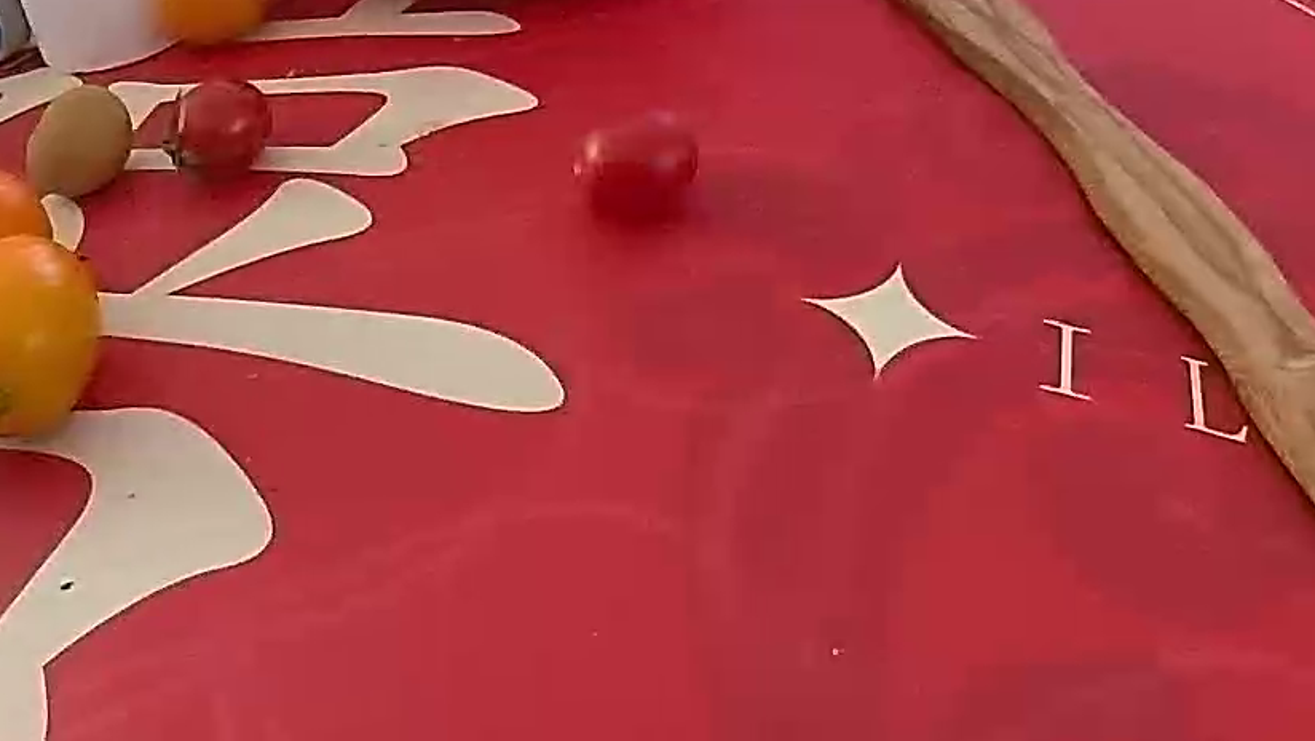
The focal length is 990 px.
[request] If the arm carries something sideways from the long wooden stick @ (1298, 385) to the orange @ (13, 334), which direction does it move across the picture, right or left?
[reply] left
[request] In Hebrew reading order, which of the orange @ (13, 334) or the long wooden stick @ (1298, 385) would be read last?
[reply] the orange
